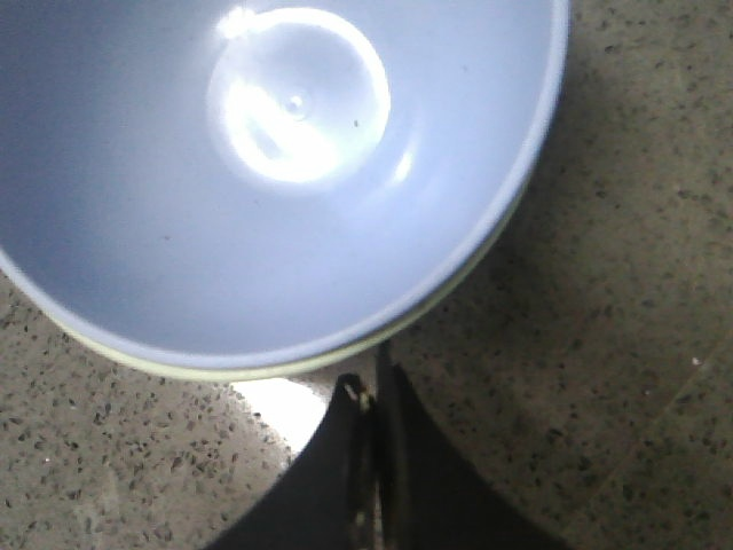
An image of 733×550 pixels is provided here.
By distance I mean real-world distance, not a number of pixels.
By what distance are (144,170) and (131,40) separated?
0.115 feet

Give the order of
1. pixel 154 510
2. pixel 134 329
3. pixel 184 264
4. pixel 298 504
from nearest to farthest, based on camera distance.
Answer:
pixel 298 504
pixel 134 329
pixel 184 264
pixel 154 510

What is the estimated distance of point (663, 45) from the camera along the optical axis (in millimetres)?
166

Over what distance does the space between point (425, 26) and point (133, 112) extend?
80mm

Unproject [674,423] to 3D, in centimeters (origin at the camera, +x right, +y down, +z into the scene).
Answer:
(7.6, 4.0, 14.2)

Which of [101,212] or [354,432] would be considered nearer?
[354,432]

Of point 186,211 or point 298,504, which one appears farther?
point 186,211

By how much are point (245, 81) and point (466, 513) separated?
135 mm

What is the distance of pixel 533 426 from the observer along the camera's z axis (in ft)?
0.481

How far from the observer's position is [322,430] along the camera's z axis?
0.090m

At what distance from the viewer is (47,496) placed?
0.534ft

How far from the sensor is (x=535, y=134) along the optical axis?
0.095 m

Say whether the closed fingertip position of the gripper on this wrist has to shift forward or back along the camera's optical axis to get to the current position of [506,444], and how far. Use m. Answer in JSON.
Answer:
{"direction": "forward", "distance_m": 0.029}

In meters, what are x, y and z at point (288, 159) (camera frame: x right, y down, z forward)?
(-0.023, -0.029, 0.157)

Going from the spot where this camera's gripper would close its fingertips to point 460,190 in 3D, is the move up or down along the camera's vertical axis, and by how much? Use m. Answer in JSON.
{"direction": "up", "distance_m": 0.047}

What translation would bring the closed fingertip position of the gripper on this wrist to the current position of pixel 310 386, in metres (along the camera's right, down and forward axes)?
(-0.017, 0.003, 0.040)

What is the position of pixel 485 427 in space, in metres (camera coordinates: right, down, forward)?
(0.030, 0.043, 0.148)

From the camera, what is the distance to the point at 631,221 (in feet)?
0.511

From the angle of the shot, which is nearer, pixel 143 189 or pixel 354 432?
pixel 354 432

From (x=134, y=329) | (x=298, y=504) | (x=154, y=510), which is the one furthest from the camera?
(x=154, y=510)

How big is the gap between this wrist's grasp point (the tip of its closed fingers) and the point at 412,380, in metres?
0.039

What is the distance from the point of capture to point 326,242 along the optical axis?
0.455 feet

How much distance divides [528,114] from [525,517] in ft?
0.218

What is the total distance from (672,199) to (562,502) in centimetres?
8.6

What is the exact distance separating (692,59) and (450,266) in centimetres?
12.0

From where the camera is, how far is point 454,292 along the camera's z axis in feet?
0.523

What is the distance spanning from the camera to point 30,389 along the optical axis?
171 millimetres
